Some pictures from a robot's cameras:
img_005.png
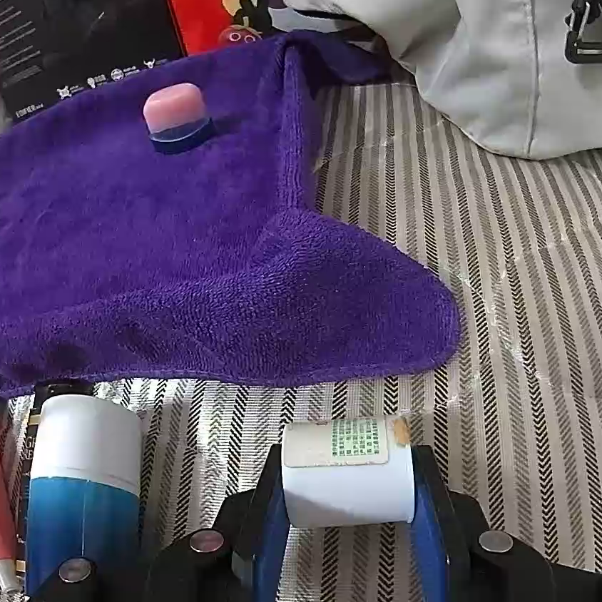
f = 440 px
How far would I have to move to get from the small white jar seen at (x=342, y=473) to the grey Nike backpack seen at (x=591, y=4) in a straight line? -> The distance is about 19.5 cm.
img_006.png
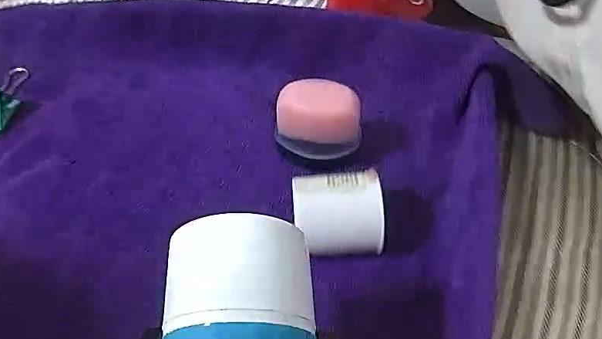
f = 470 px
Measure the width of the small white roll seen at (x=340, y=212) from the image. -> That'd be about 3.2 cm.
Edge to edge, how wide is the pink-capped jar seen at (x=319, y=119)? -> Somewhere near 3.4 cm.
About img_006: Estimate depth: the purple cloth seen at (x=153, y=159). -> Estimated at 21.8 cm.
